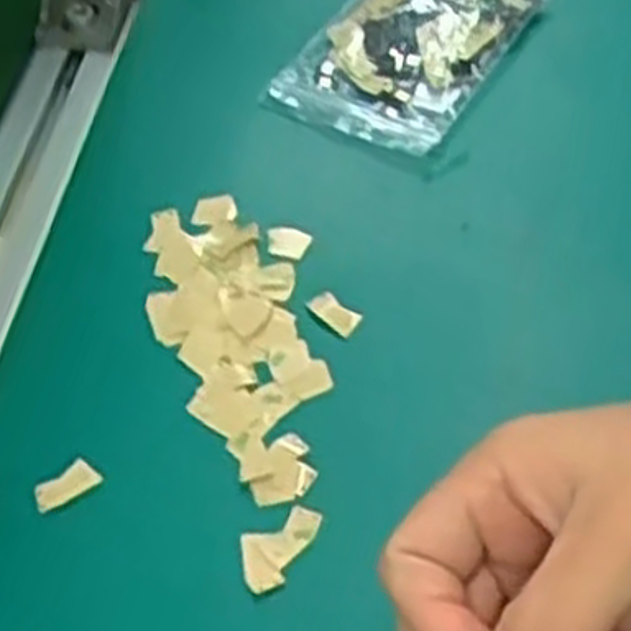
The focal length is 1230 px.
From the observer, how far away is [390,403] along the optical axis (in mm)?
419

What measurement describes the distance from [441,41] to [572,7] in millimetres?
63

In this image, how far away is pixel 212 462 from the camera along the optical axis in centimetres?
40.2

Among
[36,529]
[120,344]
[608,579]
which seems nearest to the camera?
[608,579]

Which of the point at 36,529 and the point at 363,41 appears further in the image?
the point at 363,41

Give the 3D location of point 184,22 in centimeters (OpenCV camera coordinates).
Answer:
(-5.8, -12.9, 54.0)

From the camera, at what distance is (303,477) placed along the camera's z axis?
1.304 ft

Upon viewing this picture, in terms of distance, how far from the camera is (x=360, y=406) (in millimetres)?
416

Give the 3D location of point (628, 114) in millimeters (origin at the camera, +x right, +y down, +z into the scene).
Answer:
(127, -81, 490)

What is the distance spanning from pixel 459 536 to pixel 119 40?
0.30m

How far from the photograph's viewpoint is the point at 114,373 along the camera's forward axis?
426mm

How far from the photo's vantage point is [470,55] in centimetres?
49.7

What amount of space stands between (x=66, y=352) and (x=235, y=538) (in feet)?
0.31

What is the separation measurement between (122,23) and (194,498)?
23.3cm

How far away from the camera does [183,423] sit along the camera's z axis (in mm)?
410

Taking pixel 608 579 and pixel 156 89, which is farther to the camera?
pixel 156 89

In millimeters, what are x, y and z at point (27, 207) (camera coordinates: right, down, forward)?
(-110, -41, 477)

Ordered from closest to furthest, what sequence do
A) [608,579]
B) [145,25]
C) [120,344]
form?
[608,579]
[120,344]
[145,25]

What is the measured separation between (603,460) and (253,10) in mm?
314

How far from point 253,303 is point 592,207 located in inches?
5.55

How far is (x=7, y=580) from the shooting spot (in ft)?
1.27

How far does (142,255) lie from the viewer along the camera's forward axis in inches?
17.98

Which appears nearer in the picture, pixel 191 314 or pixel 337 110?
pixel 191 314
